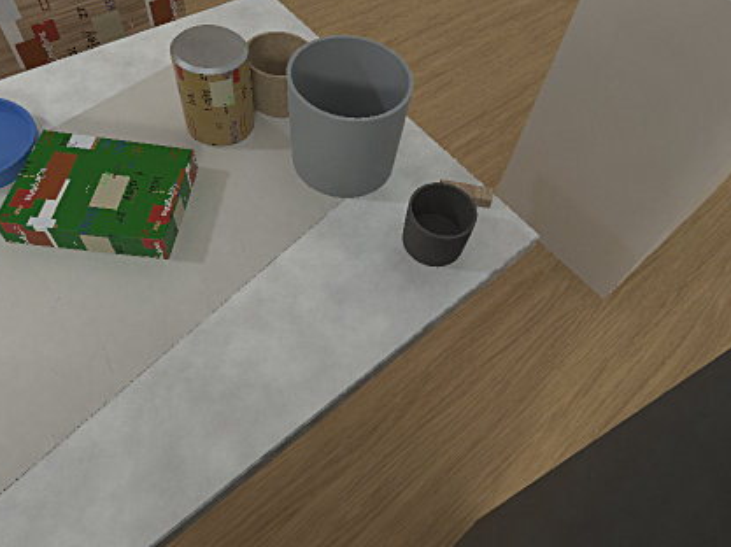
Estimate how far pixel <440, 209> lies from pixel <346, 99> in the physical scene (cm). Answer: 17.0 cm
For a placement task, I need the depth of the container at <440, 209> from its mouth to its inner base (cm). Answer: 4.9 cm
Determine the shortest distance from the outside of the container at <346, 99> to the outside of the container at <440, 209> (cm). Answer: 5.0 cm
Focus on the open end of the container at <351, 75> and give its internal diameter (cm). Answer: 11.5 cm
